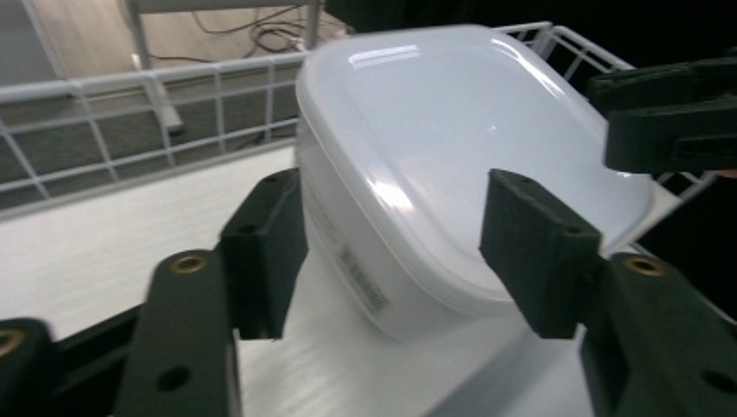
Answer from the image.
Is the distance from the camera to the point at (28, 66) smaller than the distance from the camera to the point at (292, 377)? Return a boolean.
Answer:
False
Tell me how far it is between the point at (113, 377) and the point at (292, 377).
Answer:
26.2 cm
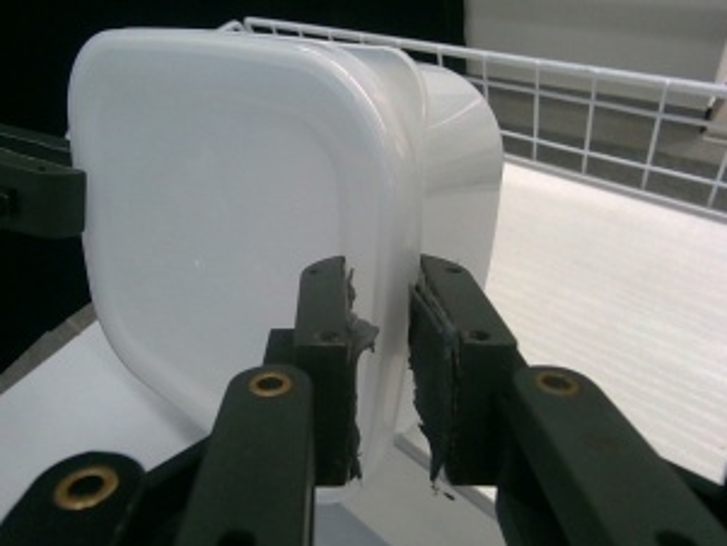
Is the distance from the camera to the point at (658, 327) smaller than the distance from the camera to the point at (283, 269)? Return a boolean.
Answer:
False
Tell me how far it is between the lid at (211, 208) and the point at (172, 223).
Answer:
2.0 cm
